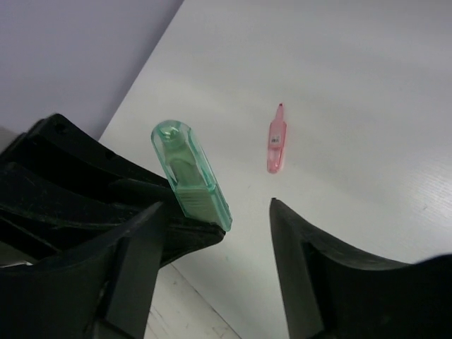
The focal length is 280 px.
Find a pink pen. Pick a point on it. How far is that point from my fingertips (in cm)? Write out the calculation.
Where the fingertips would meet: at (217, 207), depth ≈ 14.9 cm
Pink pen: at (278, 126), depth ≈ 44.7 cm
Forward = object depth − fingertip depth = 44.7 − 14.9 = 29.8 cm
Right of the fingertips ≈ 8.7 cm
Down from the fingertips ≈ -9.1 cm
Distance = √(forward² + right² + down²) = √(29.8² + 8.7² + (-9.1)²) = 32.4 cm
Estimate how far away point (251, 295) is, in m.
0.41
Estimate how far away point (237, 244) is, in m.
0.44
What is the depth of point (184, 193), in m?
0.15
